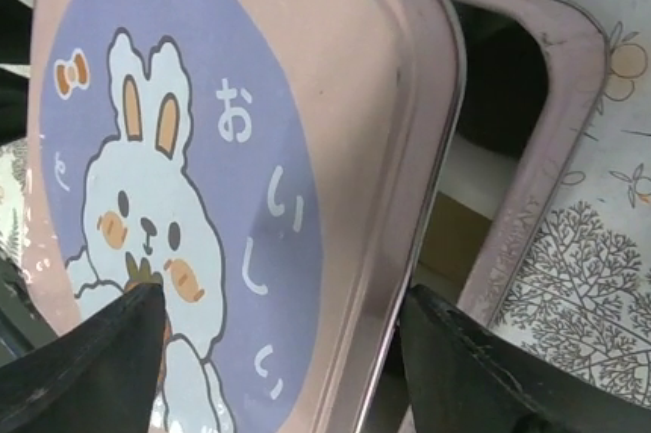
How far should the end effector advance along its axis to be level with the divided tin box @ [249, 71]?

about 4.9cm

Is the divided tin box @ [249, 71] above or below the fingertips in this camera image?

above

